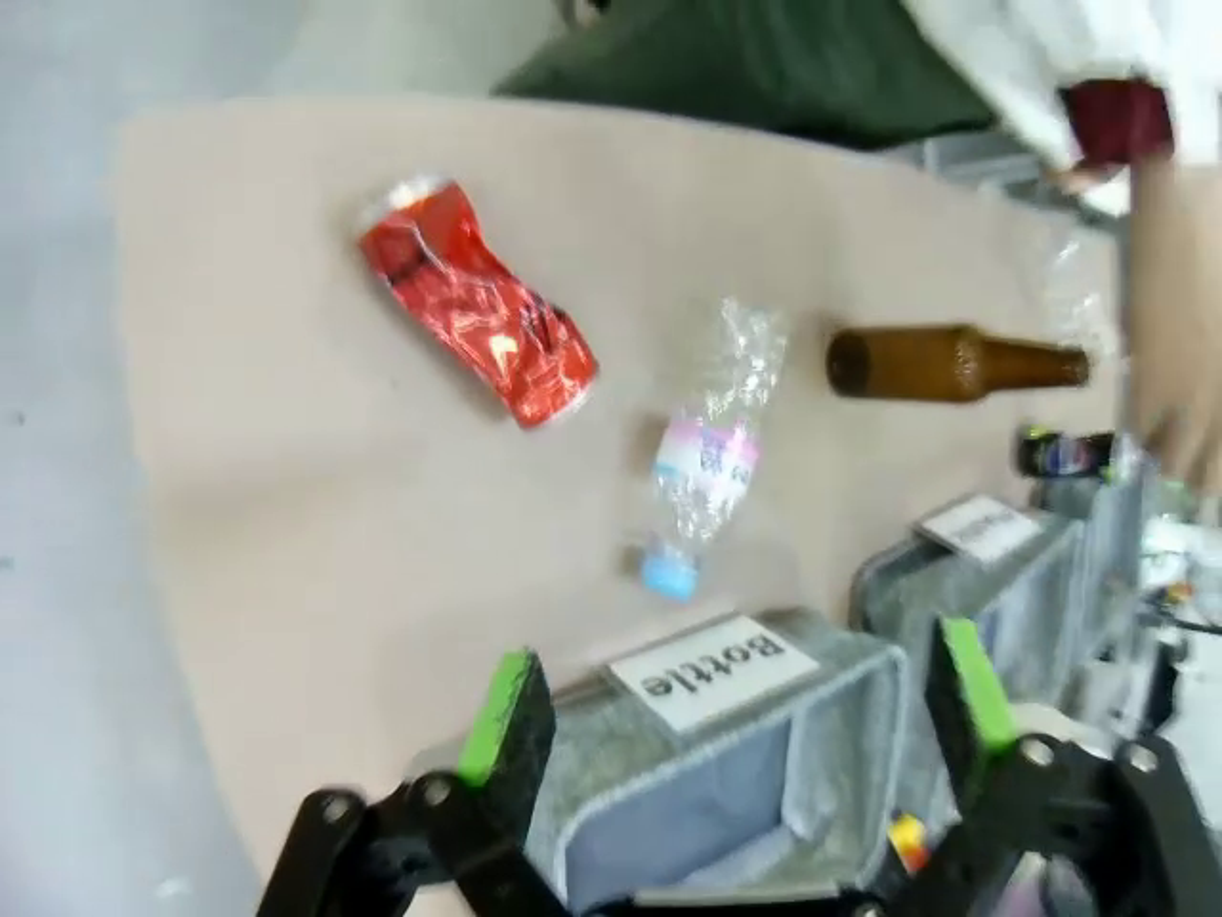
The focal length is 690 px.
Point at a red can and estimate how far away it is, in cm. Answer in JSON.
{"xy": [422, 243], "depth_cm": 28.2}
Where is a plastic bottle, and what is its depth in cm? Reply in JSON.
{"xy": [707, 459], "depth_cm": 37.1}
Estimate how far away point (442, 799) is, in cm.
9.4
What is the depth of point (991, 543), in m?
0.539
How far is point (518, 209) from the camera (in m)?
0.352
